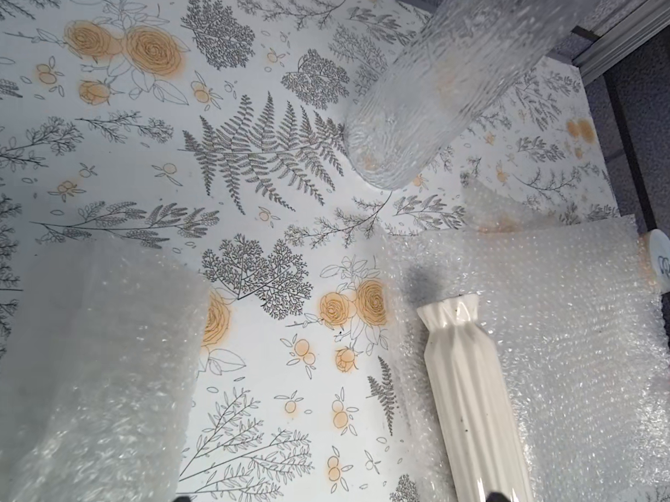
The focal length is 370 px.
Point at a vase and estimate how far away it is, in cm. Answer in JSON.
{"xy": [501, 20], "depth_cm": 21.3}
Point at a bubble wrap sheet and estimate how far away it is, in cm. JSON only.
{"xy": [571, 302], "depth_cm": 43.1}
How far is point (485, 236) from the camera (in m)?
0.413
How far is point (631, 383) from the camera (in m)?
0.441
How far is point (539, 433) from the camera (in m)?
0.384
